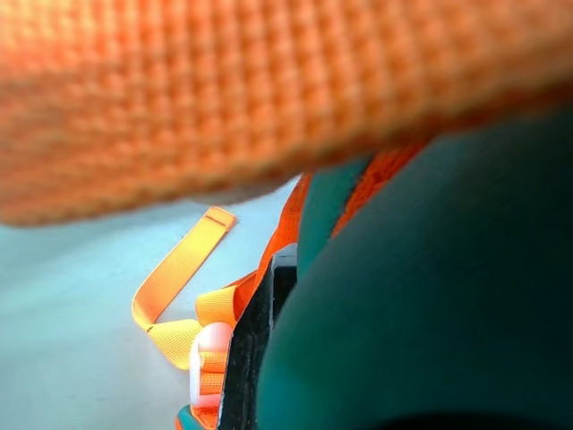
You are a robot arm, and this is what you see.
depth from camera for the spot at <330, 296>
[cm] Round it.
approx. 6cm
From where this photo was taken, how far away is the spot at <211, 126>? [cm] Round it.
approx. 6cm
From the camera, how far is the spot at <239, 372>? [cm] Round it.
approx. 7cm
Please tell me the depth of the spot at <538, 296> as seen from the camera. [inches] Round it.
approx. 2in
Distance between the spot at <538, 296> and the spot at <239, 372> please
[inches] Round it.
approx. 2in
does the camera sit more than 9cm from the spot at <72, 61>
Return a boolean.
false
